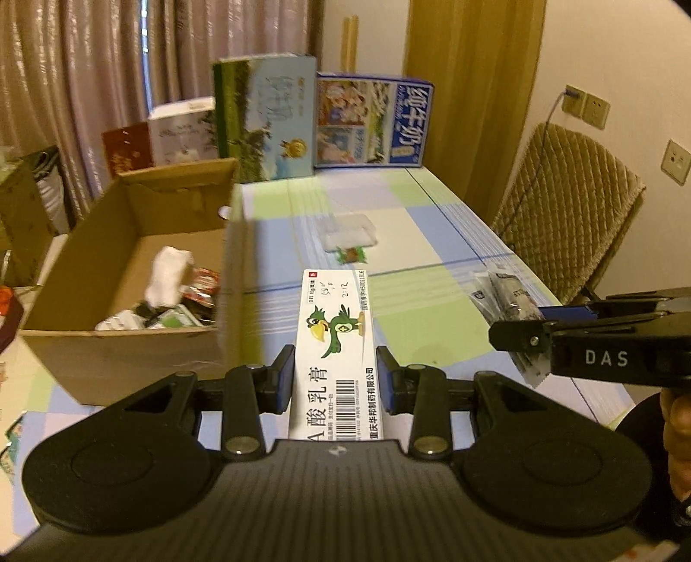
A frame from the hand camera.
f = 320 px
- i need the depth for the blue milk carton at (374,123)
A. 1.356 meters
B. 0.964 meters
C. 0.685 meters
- C
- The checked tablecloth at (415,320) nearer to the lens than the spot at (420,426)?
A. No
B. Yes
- A
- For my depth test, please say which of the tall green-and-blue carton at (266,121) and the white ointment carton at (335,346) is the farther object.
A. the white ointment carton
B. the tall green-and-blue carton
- B
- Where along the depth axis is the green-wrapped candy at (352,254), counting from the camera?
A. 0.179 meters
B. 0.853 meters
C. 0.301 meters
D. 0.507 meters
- D
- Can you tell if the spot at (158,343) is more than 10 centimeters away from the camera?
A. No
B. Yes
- B
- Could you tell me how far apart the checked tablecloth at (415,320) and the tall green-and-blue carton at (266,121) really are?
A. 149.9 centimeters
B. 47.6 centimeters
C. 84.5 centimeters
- B
